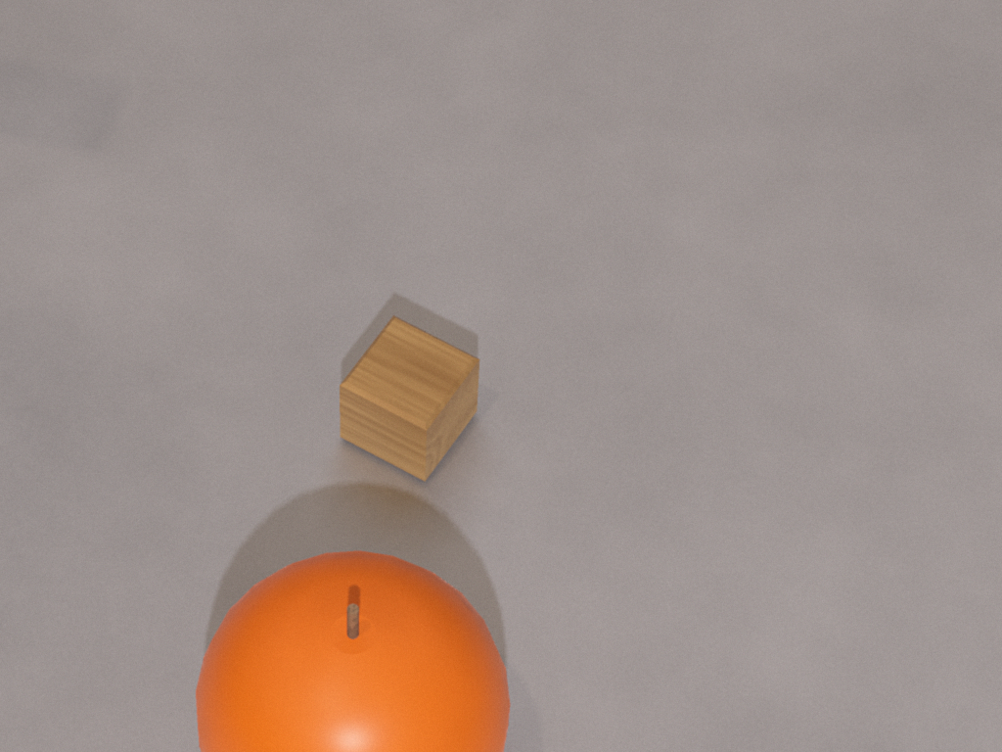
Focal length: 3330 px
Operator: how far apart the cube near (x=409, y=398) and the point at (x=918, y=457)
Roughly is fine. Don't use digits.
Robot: Twelve centimetres.
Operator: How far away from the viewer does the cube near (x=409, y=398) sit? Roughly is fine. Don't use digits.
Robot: Seventy-eight centimetres.
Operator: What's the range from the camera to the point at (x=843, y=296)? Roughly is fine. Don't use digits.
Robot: Eighty-three centimetres.
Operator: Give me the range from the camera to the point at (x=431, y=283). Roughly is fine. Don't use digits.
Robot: Eighty-three centimetres.
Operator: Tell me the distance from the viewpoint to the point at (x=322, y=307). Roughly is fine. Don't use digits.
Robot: Eighty-two centimetres.
